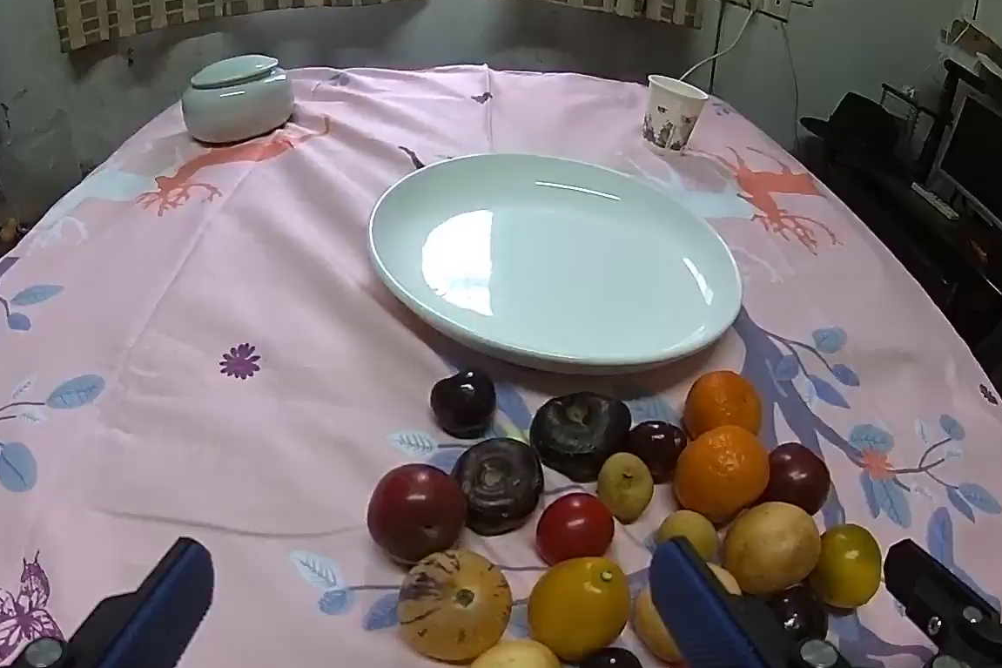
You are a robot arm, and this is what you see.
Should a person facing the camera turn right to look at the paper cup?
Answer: no
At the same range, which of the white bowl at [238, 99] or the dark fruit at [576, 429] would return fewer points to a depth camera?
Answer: the dark fruit
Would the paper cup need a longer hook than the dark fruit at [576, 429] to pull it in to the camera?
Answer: yes
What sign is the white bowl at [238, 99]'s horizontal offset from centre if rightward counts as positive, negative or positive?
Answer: negative
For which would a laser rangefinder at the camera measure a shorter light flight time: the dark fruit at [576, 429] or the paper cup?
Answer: the dark fruit
